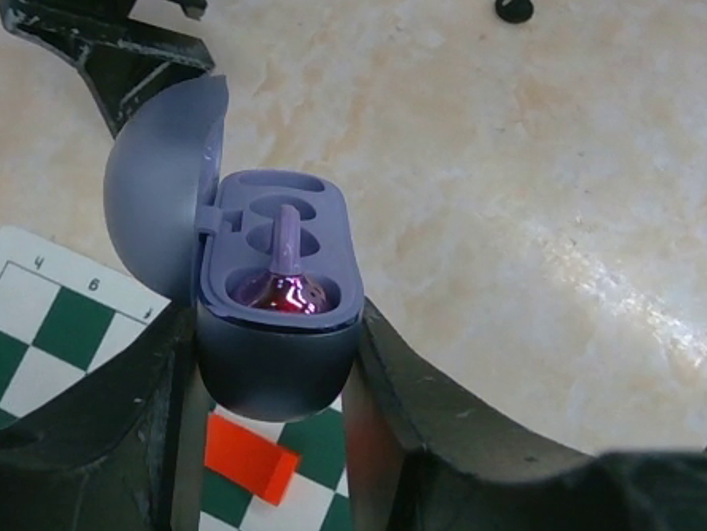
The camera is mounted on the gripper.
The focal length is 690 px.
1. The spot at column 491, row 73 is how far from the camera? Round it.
41 cm
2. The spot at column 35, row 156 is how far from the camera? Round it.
40 cm
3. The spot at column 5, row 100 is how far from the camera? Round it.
41 cm
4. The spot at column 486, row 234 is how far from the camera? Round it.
39 cm
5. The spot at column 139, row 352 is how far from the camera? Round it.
10 cm
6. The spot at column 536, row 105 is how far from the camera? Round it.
41 cm
